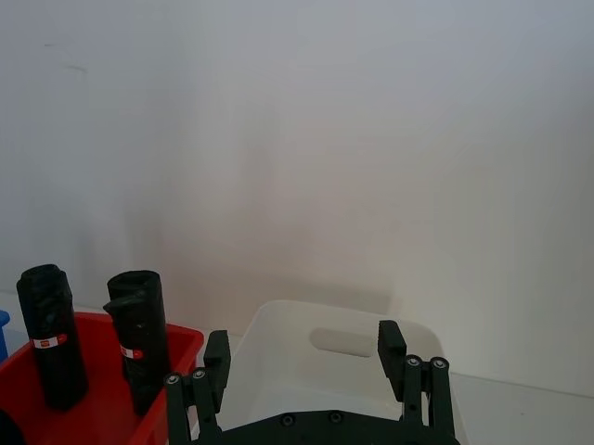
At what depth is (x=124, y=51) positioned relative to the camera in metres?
0.427

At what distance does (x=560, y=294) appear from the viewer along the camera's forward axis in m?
0.427

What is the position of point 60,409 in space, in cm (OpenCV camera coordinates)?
(-25.4, 20.2, 39.2)

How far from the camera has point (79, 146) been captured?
479 millimetres

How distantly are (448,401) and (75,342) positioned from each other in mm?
392

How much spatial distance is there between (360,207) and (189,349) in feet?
0.831

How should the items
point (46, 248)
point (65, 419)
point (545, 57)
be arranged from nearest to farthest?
point (545, 57) → point (65, 419) → point (46, 248)

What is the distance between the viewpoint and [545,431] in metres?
0.417

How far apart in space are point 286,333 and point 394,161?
0.233 m

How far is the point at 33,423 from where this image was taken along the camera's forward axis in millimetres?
376

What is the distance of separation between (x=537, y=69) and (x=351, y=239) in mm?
261

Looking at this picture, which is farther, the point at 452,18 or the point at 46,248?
the point at 46,248

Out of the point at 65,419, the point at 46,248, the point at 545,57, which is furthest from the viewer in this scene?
the point at 46,248

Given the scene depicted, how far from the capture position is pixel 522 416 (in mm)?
434

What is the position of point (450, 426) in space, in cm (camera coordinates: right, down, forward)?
(5.0, 6.6, 11.7)

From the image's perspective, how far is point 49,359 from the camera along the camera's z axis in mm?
367

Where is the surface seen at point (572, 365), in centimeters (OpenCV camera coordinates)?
(34.6, 17.9, 45.3)

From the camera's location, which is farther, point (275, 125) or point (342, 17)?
point (275, 125)

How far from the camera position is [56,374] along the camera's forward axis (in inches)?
14.79

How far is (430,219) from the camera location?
0.427 metres

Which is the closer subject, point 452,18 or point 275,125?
point 452,18

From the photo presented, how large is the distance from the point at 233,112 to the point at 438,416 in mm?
384

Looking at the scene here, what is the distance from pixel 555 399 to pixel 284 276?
1.237ft
